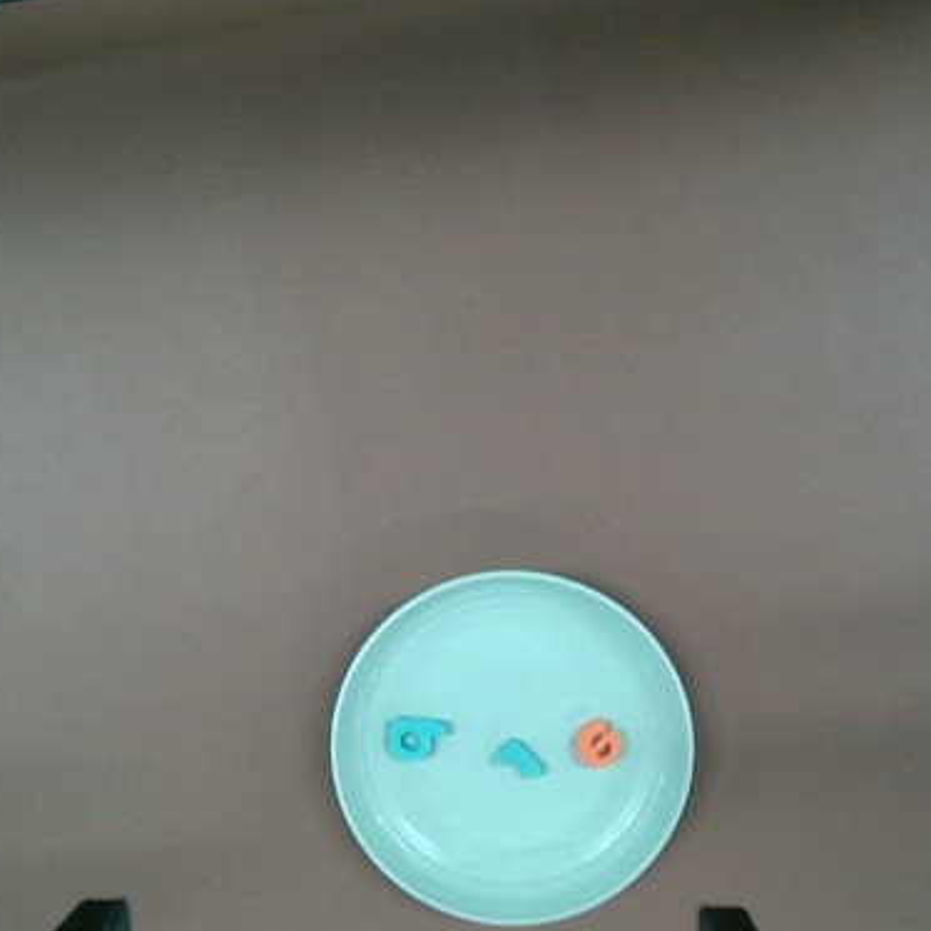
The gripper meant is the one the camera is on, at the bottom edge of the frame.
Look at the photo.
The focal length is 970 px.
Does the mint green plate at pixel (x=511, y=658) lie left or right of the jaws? Right.
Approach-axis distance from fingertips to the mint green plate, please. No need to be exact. About 15 inches.
